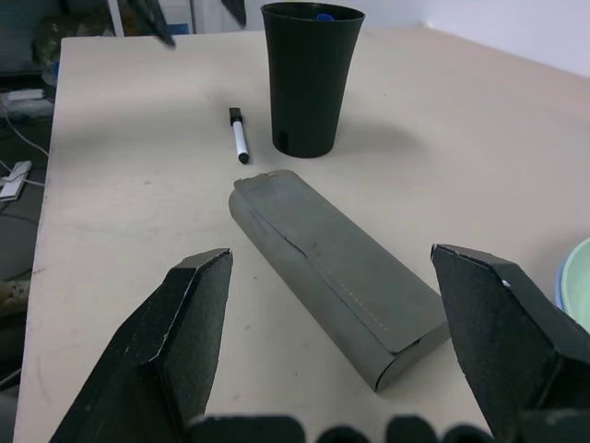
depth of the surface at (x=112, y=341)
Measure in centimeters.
About 6.3 centimeters

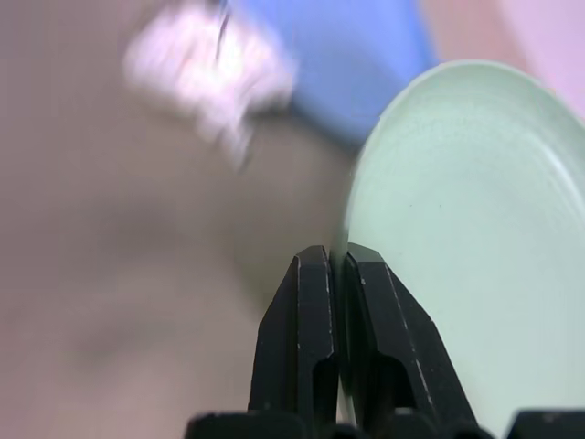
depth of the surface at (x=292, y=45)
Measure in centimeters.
About 21.6 centimeters

